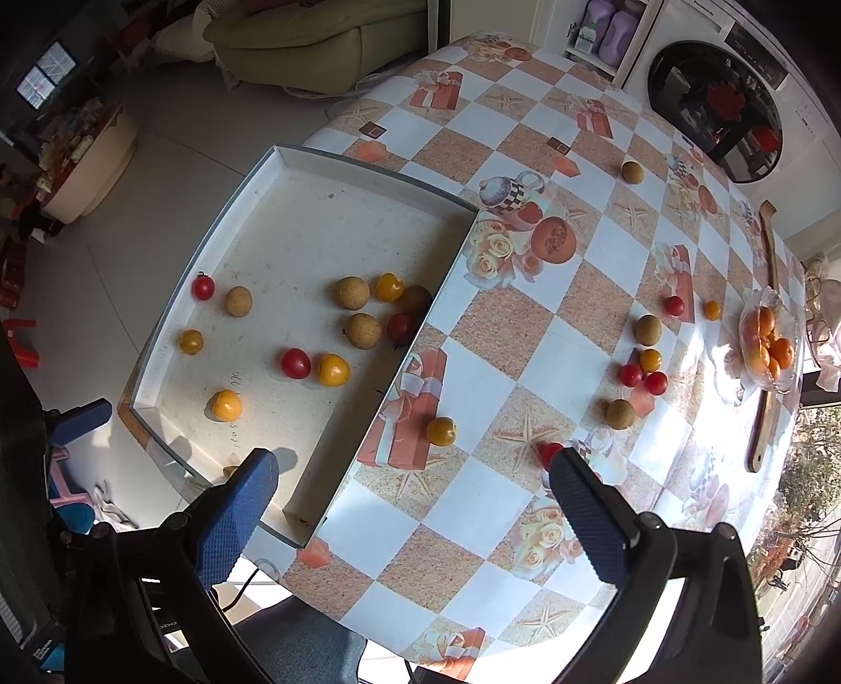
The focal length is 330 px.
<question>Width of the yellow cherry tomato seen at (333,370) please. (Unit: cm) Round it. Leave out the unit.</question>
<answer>2</answer>
